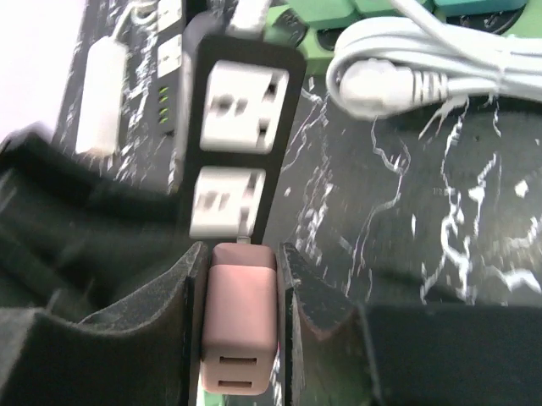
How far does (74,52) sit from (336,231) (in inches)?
24.25

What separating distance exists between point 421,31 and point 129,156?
0.371 meters

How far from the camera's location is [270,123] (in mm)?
168

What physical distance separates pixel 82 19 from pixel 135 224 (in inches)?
23.88

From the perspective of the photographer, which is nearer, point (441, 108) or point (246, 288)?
point (246, 288)

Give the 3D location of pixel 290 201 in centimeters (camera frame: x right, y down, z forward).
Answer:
(1.6, -0.1, 29.2)

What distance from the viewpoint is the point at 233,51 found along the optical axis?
0.482ft

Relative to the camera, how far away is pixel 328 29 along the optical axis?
25.8cm

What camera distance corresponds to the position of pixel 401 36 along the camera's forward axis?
0.664ft

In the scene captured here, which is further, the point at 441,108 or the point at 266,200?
the point at 441,108

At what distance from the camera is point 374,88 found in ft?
0.690

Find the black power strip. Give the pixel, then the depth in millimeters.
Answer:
(235, 161), 174 millimeters

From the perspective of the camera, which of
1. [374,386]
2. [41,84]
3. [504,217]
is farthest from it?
[41,84]

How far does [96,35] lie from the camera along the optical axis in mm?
589

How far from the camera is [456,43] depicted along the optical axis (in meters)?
0.184

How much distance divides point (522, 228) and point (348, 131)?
126 millimetres

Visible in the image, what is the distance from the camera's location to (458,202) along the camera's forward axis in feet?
0.710

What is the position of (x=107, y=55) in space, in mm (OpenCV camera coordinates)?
(-222, -201, 494)
